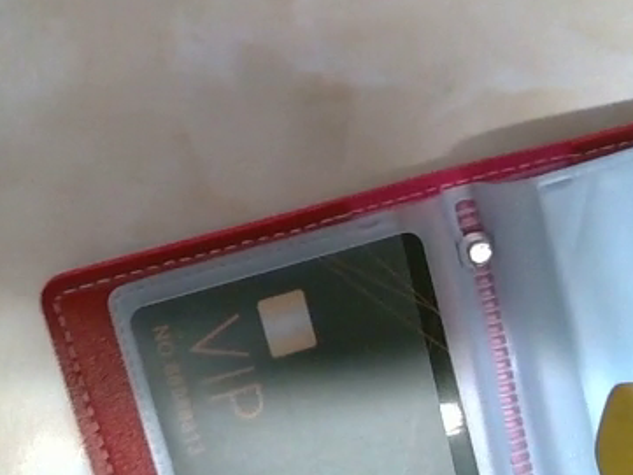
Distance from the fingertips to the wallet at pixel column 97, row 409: 4.9 cm.
